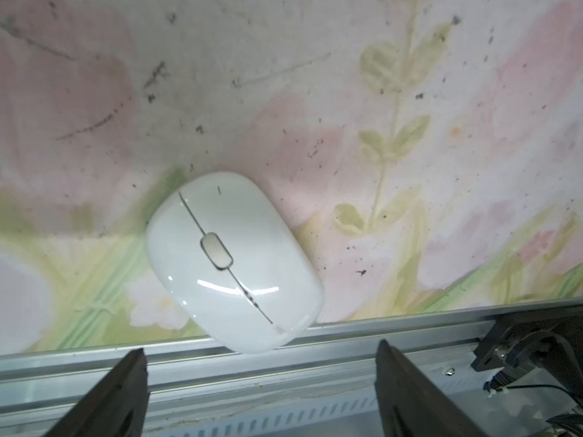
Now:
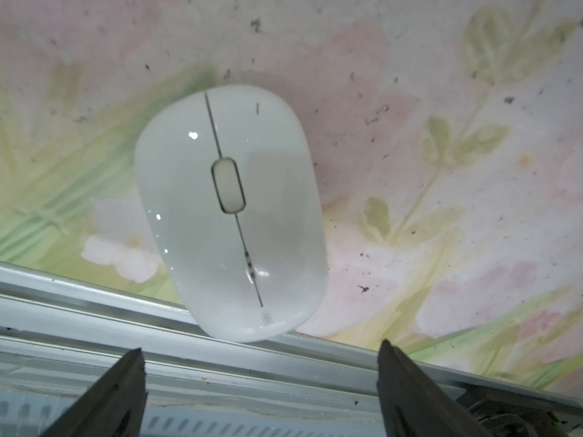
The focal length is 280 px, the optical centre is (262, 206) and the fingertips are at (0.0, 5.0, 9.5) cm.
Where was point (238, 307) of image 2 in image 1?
[253, 329]
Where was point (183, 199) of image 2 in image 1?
[187, 271]
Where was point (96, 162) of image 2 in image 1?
[120, 258]
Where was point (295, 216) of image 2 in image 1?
[273, 252]
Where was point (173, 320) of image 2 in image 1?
[215, 347]
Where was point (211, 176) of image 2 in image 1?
[202, 249]
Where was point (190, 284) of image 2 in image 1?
[213, 325]
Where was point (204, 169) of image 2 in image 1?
[195, 246]
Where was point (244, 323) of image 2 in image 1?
[263, 338]
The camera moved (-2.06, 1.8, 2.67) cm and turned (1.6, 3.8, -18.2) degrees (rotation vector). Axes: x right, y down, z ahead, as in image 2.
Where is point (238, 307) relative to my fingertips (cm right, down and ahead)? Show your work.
In image 1: (253, 329)
Lens distortion: small, but non-square pixels can throw off triangulation
Depth: about 10.2 cm
Right of the camera: about -0.9 cm
Down from the camera: about 3.4 cm
From the fingertips = (right, down, depth) - fingertips = (-0.9, 3.4, 10.2) - (0.0, 5.0, 9.5) = (-0.9, -1.6, 0.7) cm
Between the fingers? maybe
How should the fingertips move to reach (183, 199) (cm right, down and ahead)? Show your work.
In image 1: (187, 271)
Lens distortion: small, but non-square pixels can throw off triangulation
Depth: about 8.6 cm
Right of the camera = (x - centre x) * depth / focal length = (183 - 262) * 8.6 / 280 = -2.4 cm
Down from the camera = (y - centre y) * depth / focal length = (199 - 206) * 8.6 / 280 = -0.2 cm
From the fingertips = (right, down, depth) - fingertips = (-2.4, -0.2, 8.6) - (0.0, 5.0, 9.5) = (-2.4, -5.2, -0.9) cm
Between the fingers? no
